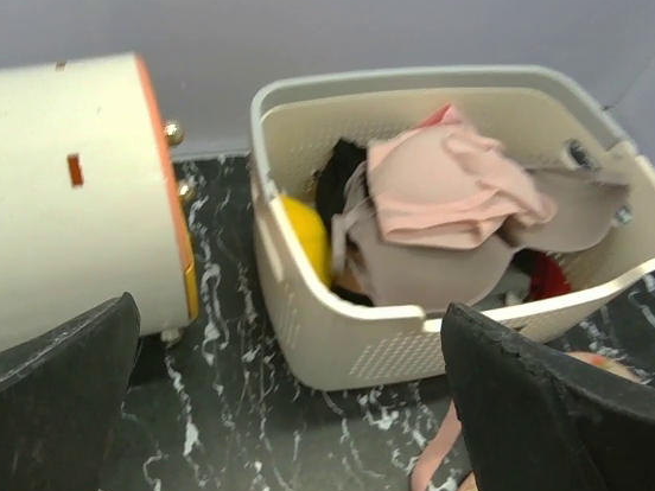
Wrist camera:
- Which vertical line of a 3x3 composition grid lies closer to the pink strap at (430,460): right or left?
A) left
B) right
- B
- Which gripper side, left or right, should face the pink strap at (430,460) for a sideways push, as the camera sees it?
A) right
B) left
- A
